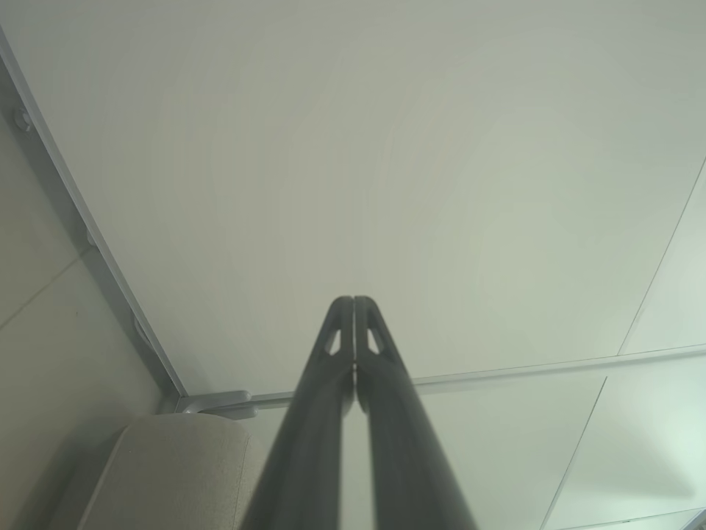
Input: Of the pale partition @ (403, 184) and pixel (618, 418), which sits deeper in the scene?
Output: Farther: pixel (618, 418)
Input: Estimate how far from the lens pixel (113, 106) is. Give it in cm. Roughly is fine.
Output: Approximately 57 centimeters.
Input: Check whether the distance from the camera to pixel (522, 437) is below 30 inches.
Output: no
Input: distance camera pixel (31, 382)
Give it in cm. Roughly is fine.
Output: About 58 centimeters from the camera.
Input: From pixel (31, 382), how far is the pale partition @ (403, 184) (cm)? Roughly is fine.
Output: I get 72 centimeters.
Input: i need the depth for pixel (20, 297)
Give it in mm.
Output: 582 millimeters, roughly.
